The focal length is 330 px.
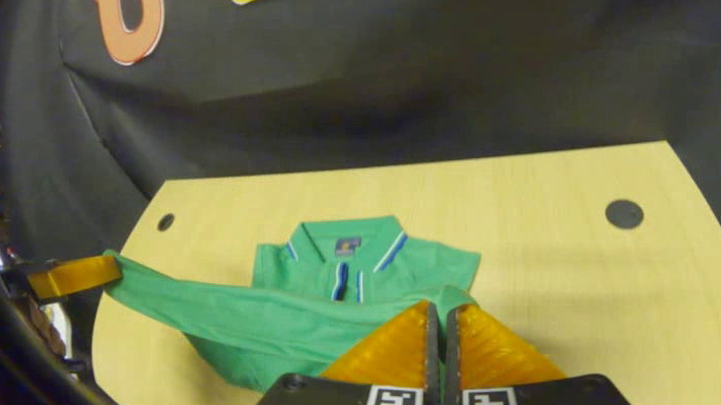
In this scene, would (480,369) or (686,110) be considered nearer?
(480,369)

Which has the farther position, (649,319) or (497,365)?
(649,319)

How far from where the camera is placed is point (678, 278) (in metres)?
0.23

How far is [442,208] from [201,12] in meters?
0.53

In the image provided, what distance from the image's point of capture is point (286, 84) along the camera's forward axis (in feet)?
1.60

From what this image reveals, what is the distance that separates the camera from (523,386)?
6.6 centimetres

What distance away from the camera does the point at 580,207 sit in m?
0.36

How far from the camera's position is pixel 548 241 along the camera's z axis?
350 mm

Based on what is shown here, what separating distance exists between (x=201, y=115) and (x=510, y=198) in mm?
624

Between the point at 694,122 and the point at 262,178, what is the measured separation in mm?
797

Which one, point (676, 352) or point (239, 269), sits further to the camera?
point (239, 269)

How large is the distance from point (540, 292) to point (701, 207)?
0.931 ft

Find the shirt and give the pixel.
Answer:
(270, 329)

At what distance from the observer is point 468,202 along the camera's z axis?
1.442 ft

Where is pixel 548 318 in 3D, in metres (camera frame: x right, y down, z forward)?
(0.187, 0.149, 0.285)

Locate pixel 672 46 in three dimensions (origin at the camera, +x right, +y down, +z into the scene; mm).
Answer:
(387, -219, 220)

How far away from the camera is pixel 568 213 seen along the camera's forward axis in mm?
362

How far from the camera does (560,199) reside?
1.254ft
